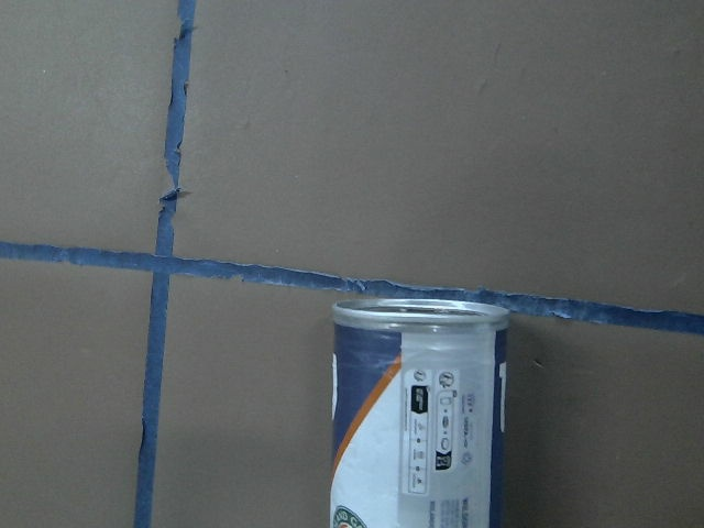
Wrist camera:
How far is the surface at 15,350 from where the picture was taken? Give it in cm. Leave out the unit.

30.1

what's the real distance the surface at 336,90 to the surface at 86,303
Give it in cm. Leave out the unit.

18.5

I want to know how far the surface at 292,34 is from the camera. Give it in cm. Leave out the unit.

27.2

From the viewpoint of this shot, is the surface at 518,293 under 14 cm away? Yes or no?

No

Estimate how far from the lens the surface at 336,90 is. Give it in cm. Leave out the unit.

26.9

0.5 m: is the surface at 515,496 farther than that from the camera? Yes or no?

No

